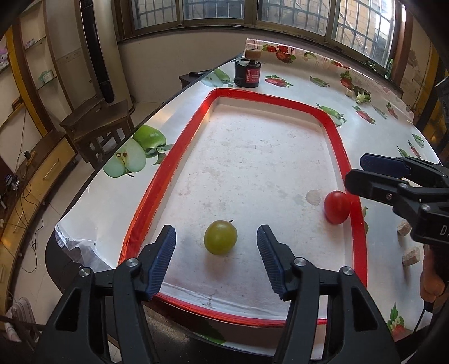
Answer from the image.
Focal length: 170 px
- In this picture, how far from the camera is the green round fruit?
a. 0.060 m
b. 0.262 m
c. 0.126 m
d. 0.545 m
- c
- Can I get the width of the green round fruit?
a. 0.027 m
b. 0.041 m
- a
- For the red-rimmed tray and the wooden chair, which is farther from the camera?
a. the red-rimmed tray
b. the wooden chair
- b
